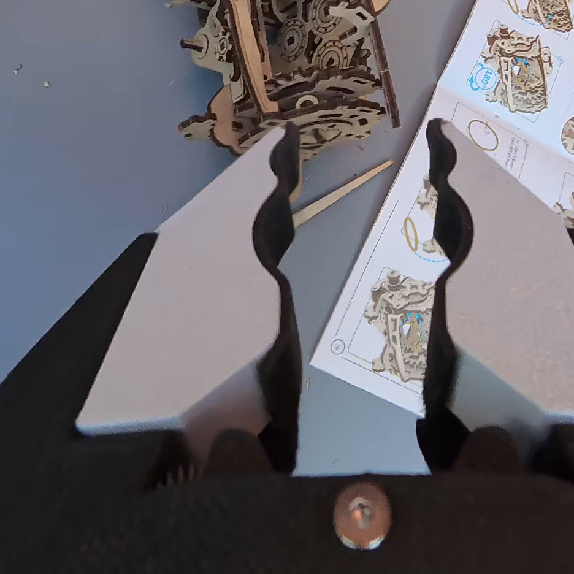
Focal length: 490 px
**Find the distance between pixel <205, 389> and the camera. (in centimeters) Answer in JSON.**
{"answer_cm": 7.4}

**what depth is pixel <358, 393> at
(in centimeters) Answer in JSON.**
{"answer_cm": 23.0}

**So how far away from us is pixel <339, 89> in this picture in centimeters? Answer in JSON.**
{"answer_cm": 16.1}

